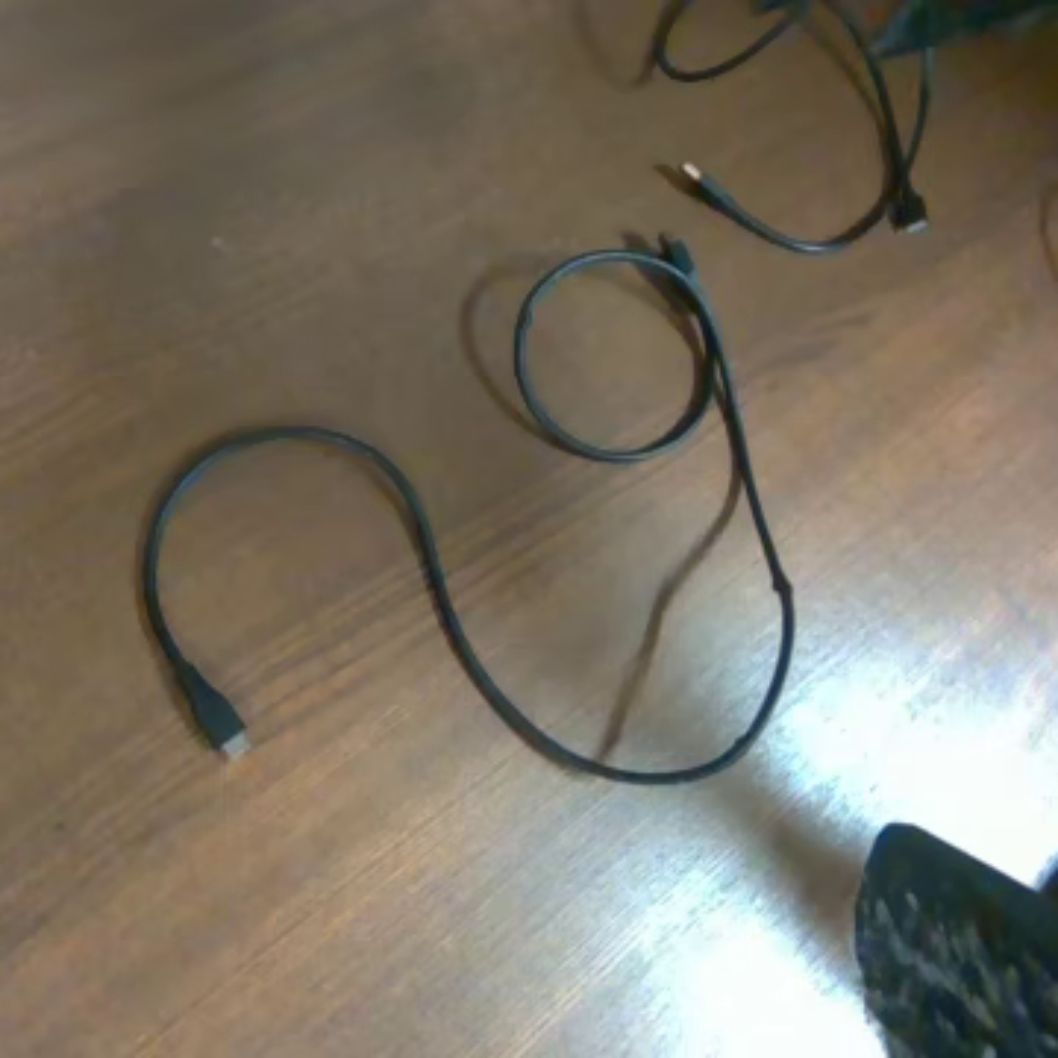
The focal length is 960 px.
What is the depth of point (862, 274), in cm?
61.3
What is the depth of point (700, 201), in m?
0.591
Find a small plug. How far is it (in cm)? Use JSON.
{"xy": [218, 721], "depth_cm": 41.7}
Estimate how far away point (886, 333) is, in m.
0.604
